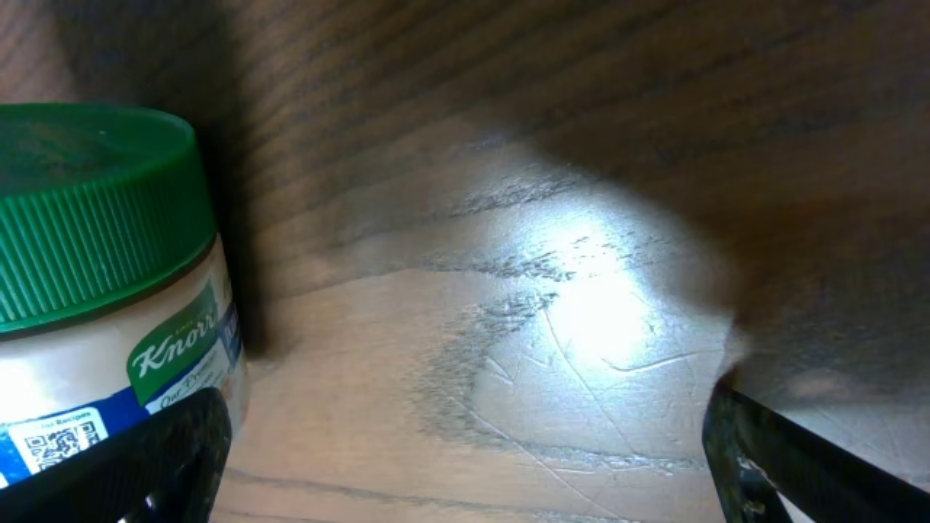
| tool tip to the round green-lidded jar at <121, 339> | 66 millimeters |
